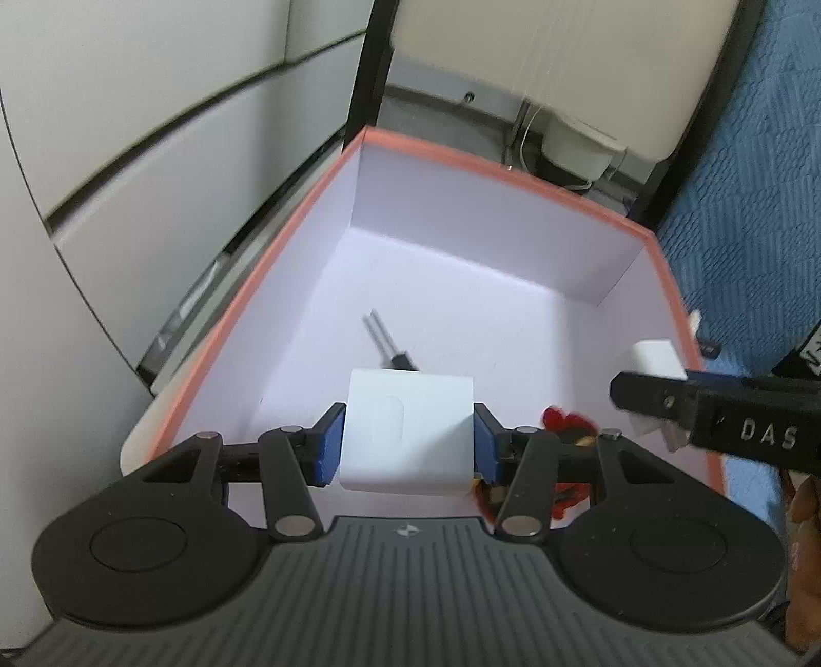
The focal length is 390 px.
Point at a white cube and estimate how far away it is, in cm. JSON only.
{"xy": [407, 436], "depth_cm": 13.2}
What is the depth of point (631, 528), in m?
0.053
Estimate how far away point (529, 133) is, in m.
1.609
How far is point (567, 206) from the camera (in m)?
0.337
